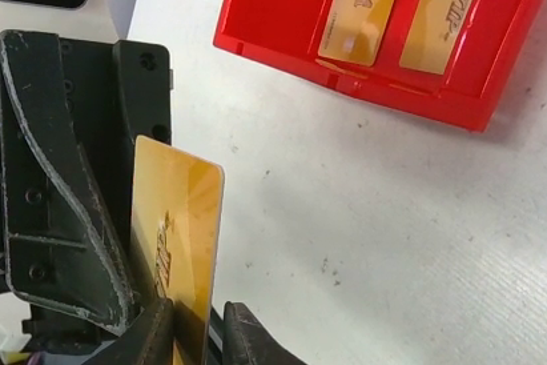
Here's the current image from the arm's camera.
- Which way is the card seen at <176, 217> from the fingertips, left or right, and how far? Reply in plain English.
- 0.5 centimetres to the left or so.
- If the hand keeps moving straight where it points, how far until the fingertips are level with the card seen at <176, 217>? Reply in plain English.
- It's 1.4 centimetres.
